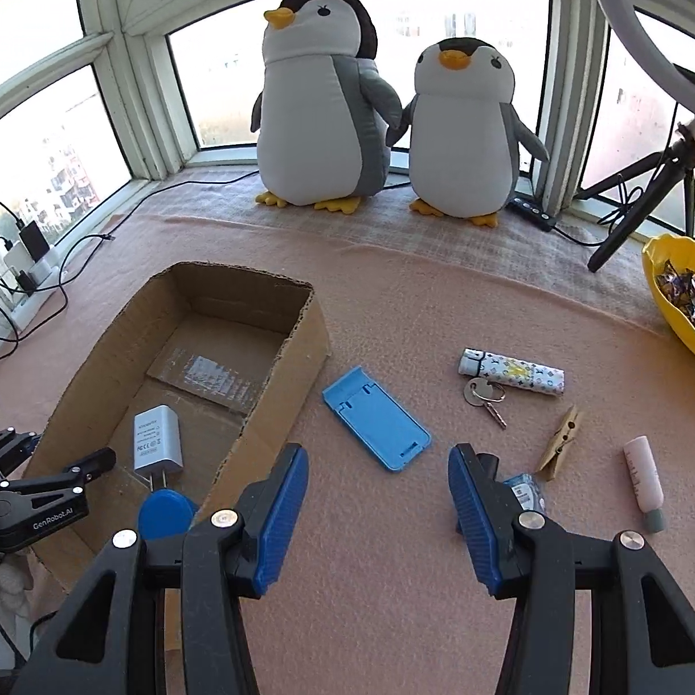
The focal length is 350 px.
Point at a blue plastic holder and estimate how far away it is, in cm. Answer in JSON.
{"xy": [386, 429], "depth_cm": 23.2}
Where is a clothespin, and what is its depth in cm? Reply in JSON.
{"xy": [554, 454], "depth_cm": 20.5}
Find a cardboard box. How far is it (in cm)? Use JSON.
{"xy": [228, 347], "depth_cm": 28.0}
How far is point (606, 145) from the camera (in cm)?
30.7
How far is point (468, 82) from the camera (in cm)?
24.7
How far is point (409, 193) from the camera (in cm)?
41.9
